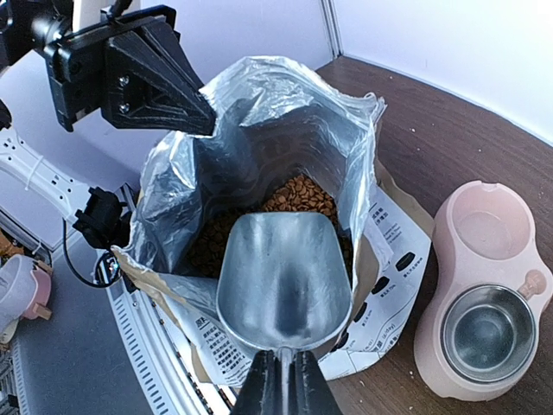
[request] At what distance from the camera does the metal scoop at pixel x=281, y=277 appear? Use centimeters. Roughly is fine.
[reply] 14 cm
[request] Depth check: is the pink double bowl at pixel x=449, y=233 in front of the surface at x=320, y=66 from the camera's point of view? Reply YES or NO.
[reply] YES
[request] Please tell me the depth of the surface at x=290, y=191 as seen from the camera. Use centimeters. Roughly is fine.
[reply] 31 cm
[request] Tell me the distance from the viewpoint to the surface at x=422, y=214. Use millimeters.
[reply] 209 mm
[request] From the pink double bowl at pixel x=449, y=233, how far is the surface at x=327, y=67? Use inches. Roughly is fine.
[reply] 24 in
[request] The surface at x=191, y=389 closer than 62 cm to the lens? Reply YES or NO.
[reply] YES
